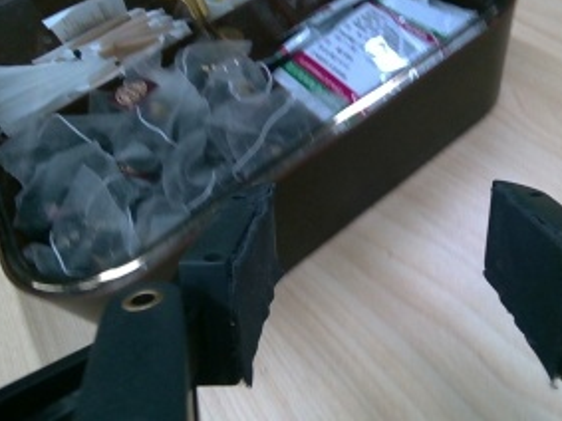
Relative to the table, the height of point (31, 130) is 2.2 inches.
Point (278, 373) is 0.0 inches above the table.
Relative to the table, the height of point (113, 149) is 2.2 inches.
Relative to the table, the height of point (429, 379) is 0.0 inches.
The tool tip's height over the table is 3.5 inches.
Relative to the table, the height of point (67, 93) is 2.2 inches.
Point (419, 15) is 2.2 inches above the table.
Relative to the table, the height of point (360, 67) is 2.0 inches.
